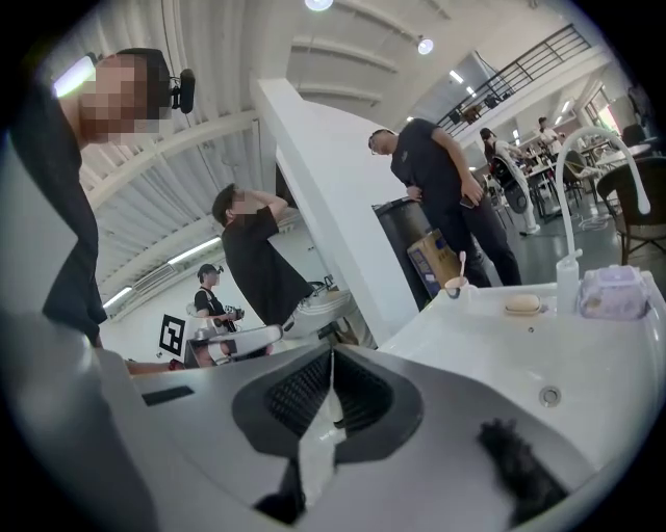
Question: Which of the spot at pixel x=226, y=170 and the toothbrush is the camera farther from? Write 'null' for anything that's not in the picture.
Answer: spot at pixel x=226, y=170

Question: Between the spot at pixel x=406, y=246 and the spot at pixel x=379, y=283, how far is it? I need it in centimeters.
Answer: 49

